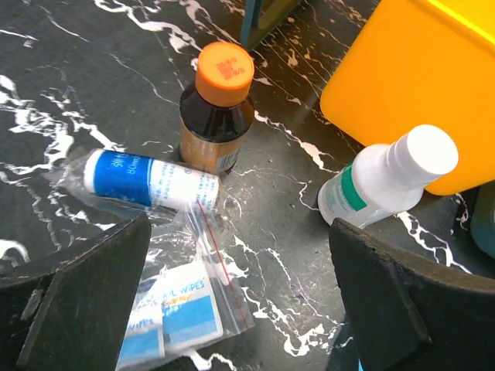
(1) If you traced a finger across the picture starting from its left side, would it hit the orange cap at <226, 66> after the white bottle at <385, 179>?
Solution: No
(2) Which side of the orange cap at <226, 66> is the inner side, facing the white bottle at <385, 179>, in the image, left or right?
Solution: Right
(3) Going from the bottom of the image toward the top, which do you get to later: the brown bottle at <217, 108> or the white bottle at <385, 179>?
Solution: The brown bottle
